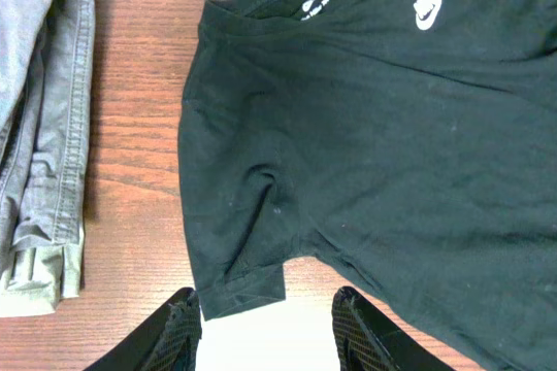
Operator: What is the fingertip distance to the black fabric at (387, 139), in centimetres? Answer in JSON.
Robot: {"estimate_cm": 23.6}
